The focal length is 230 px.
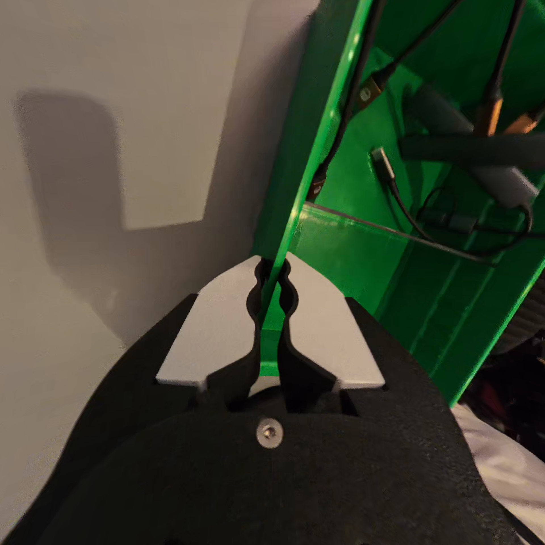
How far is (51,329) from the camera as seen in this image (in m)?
0.185

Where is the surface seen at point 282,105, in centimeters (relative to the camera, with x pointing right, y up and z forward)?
(0.8, 13.0, 17.8)

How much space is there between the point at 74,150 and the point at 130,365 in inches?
6.44

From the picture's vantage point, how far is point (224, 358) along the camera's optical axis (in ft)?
0.226

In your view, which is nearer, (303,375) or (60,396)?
(303,375)

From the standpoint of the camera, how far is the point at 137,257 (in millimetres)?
185

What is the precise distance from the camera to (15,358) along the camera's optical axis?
18.4 cm

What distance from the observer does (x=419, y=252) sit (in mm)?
250

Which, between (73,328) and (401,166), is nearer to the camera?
(73,328)

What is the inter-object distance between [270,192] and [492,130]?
0.153 metres

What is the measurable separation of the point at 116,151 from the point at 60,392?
21.3 centimetres

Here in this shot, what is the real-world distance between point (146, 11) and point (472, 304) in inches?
12.59

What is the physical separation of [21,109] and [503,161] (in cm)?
30.7

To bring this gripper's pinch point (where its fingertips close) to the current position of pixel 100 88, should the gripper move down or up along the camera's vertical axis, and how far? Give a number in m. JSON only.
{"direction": "up", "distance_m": 0.108}

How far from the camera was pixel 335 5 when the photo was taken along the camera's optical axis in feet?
0.379

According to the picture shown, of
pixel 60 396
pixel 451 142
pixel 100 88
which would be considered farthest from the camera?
pixel 60 396

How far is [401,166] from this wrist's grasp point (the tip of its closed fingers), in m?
0.168

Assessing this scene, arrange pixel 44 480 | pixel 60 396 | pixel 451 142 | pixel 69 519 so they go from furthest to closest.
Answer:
pixel 44 480
pixel 60 396
pixel 451 142
pixel 69 519

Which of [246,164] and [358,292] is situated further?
[358,292]

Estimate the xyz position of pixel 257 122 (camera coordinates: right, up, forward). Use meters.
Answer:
(-0.011, 0.116, 0.177)

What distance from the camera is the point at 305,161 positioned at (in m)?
0.107

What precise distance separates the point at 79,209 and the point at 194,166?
0.086 meters

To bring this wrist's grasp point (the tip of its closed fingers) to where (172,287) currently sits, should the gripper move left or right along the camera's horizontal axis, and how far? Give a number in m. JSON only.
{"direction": "left", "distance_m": 0.087}

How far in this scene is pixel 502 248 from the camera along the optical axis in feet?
0.604

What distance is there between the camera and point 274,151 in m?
0.188

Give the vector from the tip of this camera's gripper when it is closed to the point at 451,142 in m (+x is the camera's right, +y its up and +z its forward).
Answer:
(0.136, 0.090, 0.029)

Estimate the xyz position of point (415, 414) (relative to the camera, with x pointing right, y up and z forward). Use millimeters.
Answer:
(36, -35, 57)
